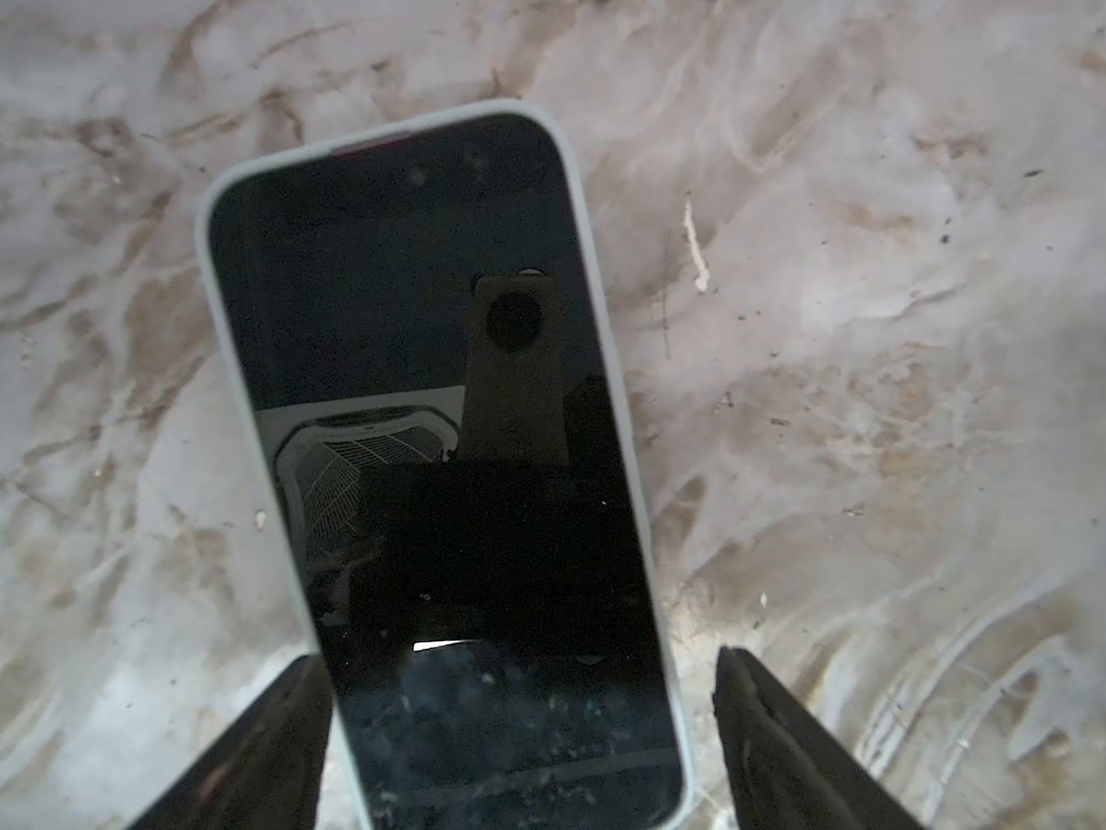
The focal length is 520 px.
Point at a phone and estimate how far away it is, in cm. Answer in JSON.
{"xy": [398, 260], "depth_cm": 10.8}
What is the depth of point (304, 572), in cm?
11.5
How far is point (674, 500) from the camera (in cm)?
11.8
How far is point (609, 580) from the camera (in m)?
0.115
